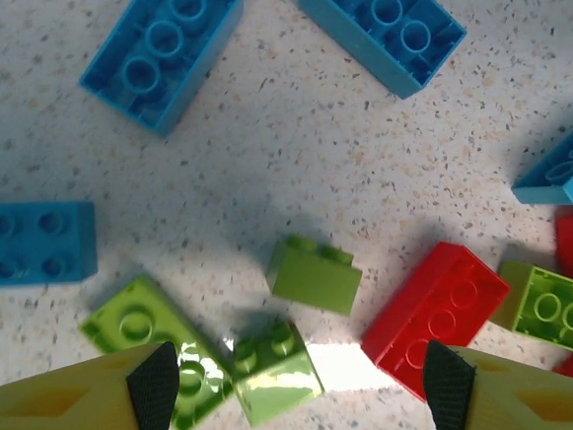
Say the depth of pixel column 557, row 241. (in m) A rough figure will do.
~0.19 m.
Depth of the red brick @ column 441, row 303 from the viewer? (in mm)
~162 mm.
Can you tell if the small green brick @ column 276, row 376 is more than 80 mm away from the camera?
Yep.
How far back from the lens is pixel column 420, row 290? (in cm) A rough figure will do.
~16 cm.
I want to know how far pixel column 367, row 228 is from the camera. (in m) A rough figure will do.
~0.18 m.
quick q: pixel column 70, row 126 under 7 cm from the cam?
Nope.
